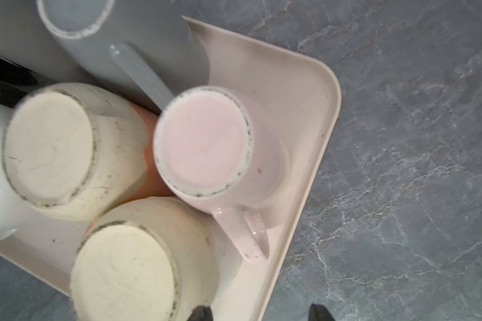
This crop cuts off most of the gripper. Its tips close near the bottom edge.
Is the tray at 296,96 still farther away than 0.3 metres along the line the tool tip is pointing? Reply YES or NO. NO
Figure out whether the tray at 296,96 lies left or right of the hand. Tell me briefly. I'd say right.
How far do you have to raise or lower the gripper, in its own frame, to point straight at the tray at 296,96 in m? Tell me briefly. You need 0.053 metres up.
